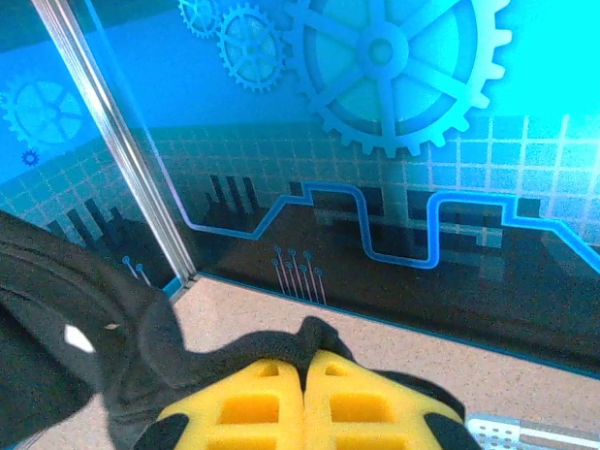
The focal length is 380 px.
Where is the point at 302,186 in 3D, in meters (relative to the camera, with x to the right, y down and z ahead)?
(0.005, -0.067, 0.673)

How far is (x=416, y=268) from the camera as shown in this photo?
64.8 cm

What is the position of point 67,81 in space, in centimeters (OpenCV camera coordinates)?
(-46.0, -28.3, 74.7)

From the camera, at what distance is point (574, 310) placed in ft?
1.781

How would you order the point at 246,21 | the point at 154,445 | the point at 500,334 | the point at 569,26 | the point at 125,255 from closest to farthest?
the point at 154,445, the point at 569,26, the point at 246,21, the point at 500,334, the point at 125,255

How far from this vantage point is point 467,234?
22.14 inches

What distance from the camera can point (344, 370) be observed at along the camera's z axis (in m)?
0.079

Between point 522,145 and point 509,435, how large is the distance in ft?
1.174

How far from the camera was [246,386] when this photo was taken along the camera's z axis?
7.2cm

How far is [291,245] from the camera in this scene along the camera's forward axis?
780 millimetres

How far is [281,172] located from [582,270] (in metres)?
0.474

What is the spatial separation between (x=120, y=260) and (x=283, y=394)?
92.4 centimetres

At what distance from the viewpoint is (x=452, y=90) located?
464 millimetres

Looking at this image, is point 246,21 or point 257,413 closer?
point 257,413

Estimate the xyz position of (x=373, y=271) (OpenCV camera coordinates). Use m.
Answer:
(0.136, 0.085, 0.702)

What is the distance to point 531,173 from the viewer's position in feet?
1.542

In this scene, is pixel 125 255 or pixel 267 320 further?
pixel 125 255

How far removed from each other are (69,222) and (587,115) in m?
0.883

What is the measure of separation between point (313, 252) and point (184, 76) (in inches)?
15.80

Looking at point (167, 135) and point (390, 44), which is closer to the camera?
point (390, 44)

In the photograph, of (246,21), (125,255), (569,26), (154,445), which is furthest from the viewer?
(125,255)

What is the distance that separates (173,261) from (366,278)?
21.57 inches

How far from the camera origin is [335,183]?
24.97 inches
